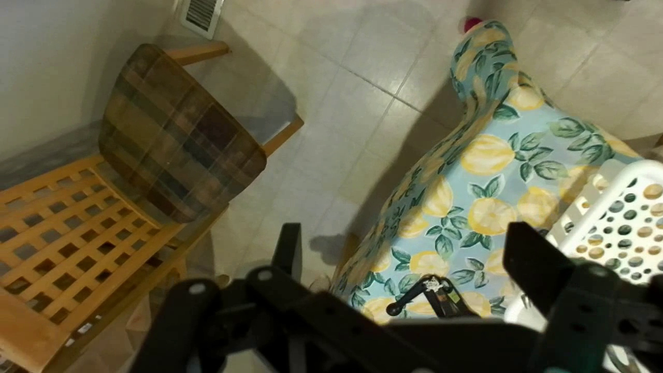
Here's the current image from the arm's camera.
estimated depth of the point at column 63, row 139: 125.4 centimeters
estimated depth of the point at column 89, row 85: 122.9 centimeters
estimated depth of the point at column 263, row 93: 147.2 centimeters
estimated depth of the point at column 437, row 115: 135.9 centimeters
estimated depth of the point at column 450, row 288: 74.4 centimeters
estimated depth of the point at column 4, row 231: 100.2 centimeters
